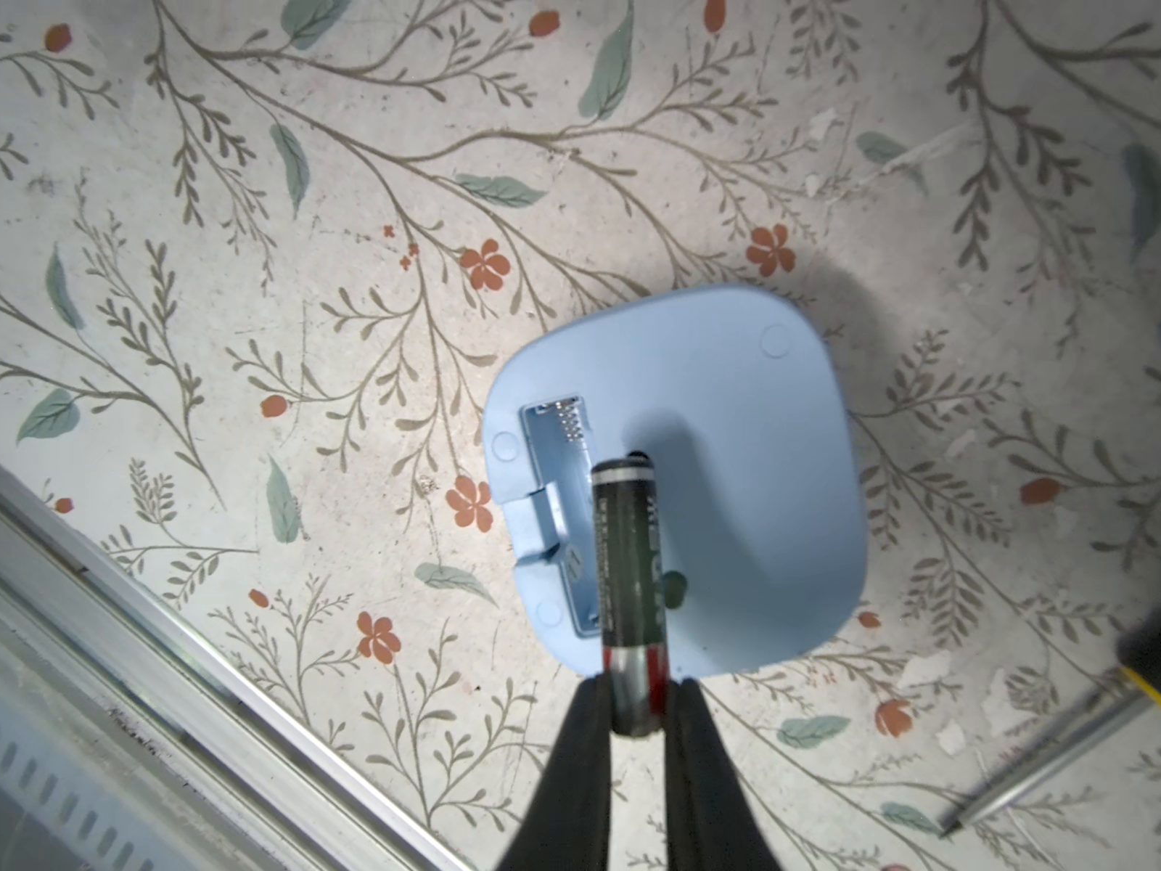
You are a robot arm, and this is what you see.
Prompt: How wide is the glossy dark cylindrical battery at [627, 549], so I know how far to open the claw? [centimeters]
Response: 1.2

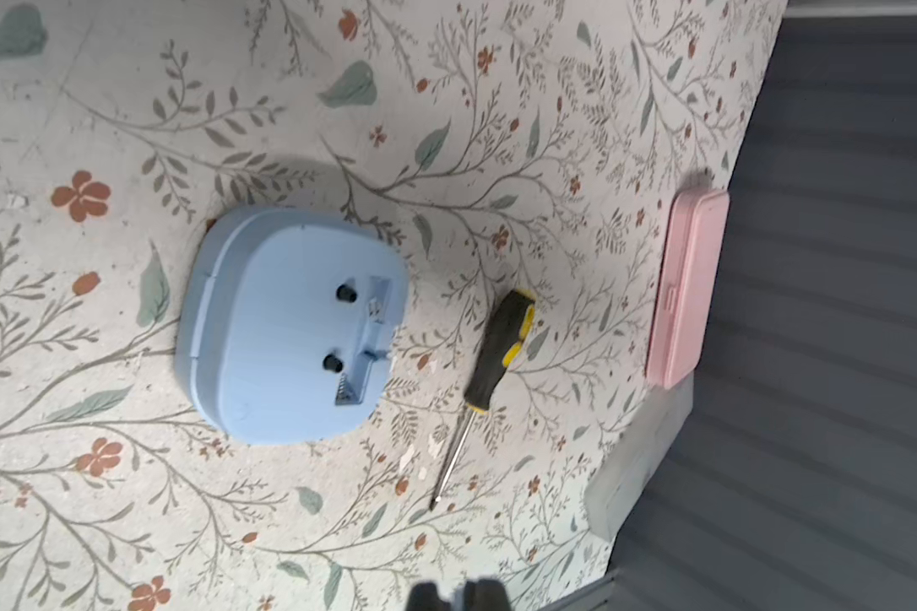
Prompt: How wide is the alarm at [289, 326], so I know how far to open the claw? [centimeters]
Response: 9.1

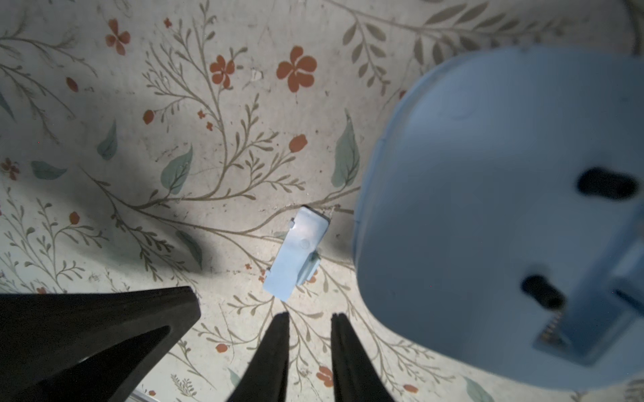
Prompt: How wide is the small flat light-blue cover at [296, 254], so I know how far to open the claw? [centimeters]
Response: 2.3

